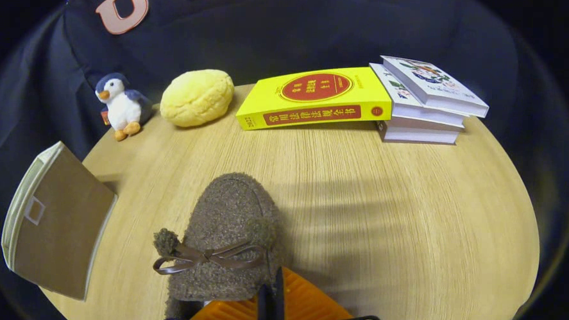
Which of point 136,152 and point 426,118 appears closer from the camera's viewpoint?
point 426,118

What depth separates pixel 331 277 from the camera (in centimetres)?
18.0

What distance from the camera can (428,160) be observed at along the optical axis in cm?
27.5

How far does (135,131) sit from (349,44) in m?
0.632

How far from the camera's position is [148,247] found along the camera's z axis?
0.756ft

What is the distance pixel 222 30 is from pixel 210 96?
1.039 ft

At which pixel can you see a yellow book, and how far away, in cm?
[318,98], 33.3 cm

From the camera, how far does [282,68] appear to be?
1.842ft

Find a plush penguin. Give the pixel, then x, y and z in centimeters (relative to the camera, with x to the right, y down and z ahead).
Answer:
(121,106), at (-43.9, -18.8, 43.5)

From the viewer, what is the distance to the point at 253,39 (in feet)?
1.642

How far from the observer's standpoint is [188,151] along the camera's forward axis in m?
0.372

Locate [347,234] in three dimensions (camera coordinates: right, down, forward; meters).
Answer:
(0.072, 0.094, 0.216)

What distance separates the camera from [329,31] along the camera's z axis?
0.444 m

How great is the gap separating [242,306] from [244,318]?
0.013 metres

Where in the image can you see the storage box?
(54,221)

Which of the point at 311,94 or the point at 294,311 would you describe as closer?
the point at 294,311

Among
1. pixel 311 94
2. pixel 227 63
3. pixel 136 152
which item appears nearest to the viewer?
pixel 311 94

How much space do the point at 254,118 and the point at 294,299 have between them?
32.6 cm

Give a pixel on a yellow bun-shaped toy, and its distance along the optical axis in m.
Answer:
[196, 97], 0.370 m

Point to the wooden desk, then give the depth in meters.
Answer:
[401,234], 0.203 meters

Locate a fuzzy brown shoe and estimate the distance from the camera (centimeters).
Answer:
[228,234], 13.8 centimeters

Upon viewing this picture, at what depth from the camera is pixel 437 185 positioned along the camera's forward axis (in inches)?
9.50

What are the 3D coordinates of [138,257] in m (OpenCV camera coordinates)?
(-0.210, 0.154, 0.217)
